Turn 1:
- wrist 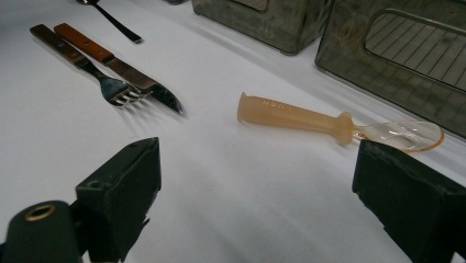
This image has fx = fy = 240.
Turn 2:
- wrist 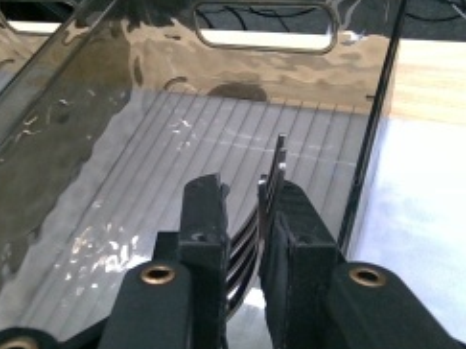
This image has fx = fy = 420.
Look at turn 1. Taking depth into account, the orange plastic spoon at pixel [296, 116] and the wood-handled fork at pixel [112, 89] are 15.0 cm apart.
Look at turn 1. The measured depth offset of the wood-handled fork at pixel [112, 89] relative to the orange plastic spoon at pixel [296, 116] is 3.2 cm.
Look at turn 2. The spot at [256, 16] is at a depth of 135.1 cm.
